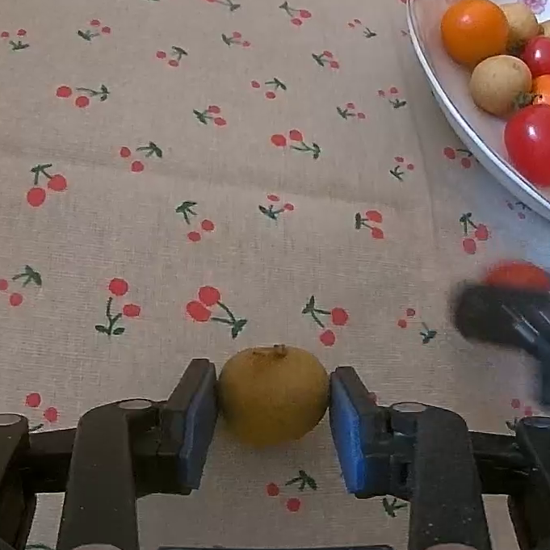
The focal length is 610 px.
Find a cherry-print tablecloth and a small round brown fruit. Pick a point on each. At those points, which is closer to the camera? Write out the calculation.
Cherry-print tablecloth: pixel (86, 149), depth ≈ 19.7 cm
Small round brown fruit: pixel (272, 405), depth ≈ 14.4 cm
Compare the depths: 14.4 < 19.7
Closer: small round brown fruit
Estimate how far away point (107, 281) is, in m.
0.177
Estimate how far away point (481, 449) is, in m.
0.096
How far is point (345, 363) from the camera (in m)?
0.189
